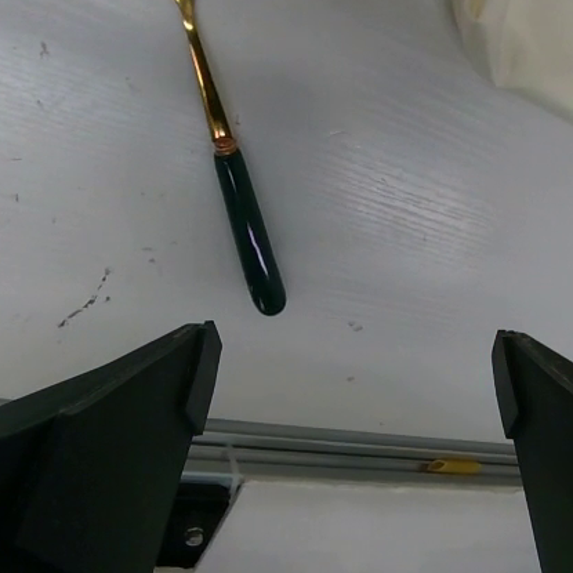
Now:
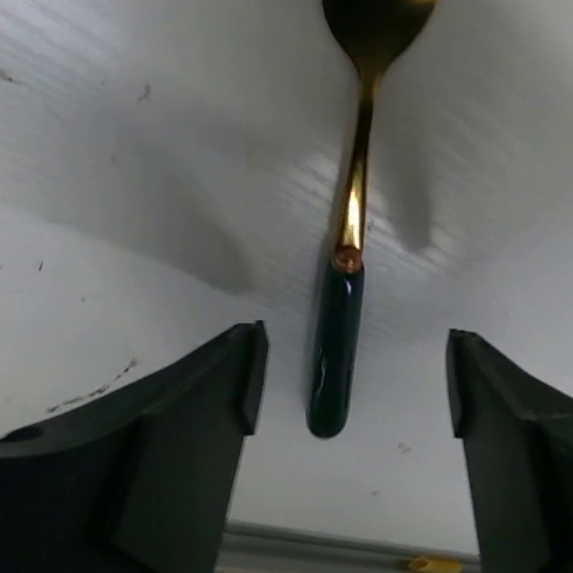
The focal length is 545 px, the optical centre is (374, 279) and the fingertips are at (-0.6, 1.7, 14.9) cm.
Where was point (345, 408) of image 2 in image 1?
[280, 284]
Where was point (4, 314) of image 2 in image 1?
[4, 242]
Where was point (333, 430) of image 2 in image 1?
[277, 307]
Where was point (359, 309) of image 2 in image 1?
[249, 184]
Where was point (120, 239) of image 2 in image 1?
[64, 167]
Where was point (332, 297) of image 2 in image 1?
[223, 179]
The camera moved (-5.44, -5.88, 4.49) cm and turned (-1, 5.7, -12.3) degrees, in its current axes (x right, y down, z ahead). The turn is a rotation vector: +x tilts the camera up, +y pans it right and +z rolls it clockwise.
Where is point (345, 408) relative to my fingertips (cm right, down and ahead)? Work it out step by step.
Match in image 1: (280, 284)
Lens distortion: small
With the camera's turn undone = (280, 284) rotated by (1, -5.7, 12.3) degrees = (226, 248)
Shift in y = 248 - 408 = -160 px
Pixels from centre = 248 - 279 = -31 px
Depth = (focal length * move down - pixels from centre * move ahead) / shift = (545 * (-5.88) - (-31) * 4.49) / (-160) = (-3204.6 - (-139.19)) / (-160) = -3065.41 / (-160) = 19.2 cm
Right of the camera = (x - centre x) * depth / focal length = (345 - 374) * 19.2 / 545 = -1.0 cm
Down from the camera = (y - centre y) * depth / focal length = (408 - 279) * 19.2 / 545 = 4.5 cm
From the fingertips = (right, down, depth) - fingertips = (-1.0, 4.5, 19.2) - (-0.6, 1.7, 14.9) = (-0.4, 2.8, 4.3) cm
Is that point where the fingertips would close? no
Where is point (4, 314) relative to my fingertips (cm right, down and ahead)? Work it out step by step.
Match in image 1: (4, 242)
Lens distortion: small
With the camera's turn undone = (4, 242) rotated by (1, -5.7, 12.3) degrees = (-63, 139)
Shift in y = 139 - 314 = -175 px
Pixels from centre = 139 - 279 = -140 px
Depth = (focal length * move down - pixels from centre * move ahead) / shift = (545 * (-5.88) - (-140) * 4.49) / (-175) = (-3204.6 - (-628.6)) / (-175) = -2576 / (-175) = 14.7 cm
Right of the camera = (x - centre x) * depth / focal length = (4 - 374) * 14.7 / 545 = -10.0 cm
Down from the camera = (y - centre y) * depth / focal length = (314 - 279) * 14.7 / 545 = 0.9 cm
From the fingertips = (right, down, depth) - fingertips = (-10.0, 0.9, 14.7) - (-0.6, 1.7, 14.9) = (-9.4, -0.8, -0.2) cm
Is that point where the fingertips would close? no
